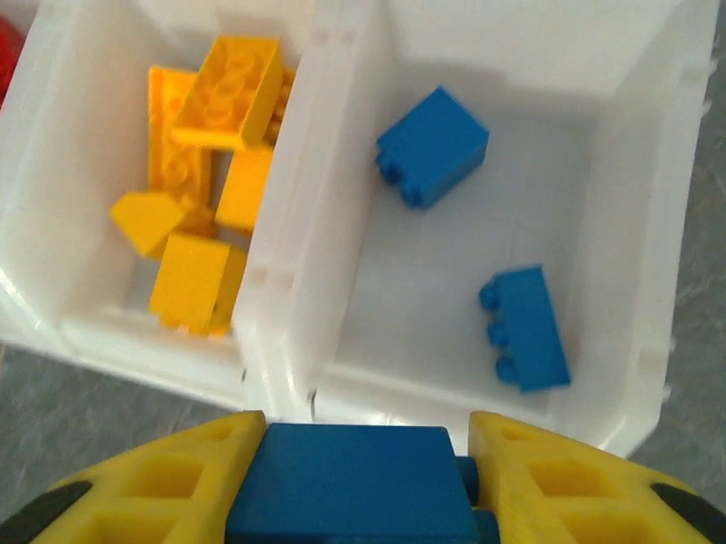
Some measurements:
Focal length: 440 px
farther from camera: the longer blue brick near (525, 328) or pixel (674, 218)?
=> the longer blue brick near (525, 328)
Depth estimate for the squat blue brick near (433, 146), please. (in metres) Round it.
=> around 0.19 m
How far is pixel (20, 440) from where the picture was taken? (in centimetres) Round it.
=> around 24 cm
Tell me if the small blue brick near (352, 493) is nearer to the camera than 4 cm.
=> no
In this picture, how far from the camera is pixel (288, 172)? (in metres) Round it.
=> around 0.15 m
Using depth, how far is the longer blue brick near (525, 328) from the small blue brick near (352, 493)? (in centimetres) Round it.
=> around 12 cm
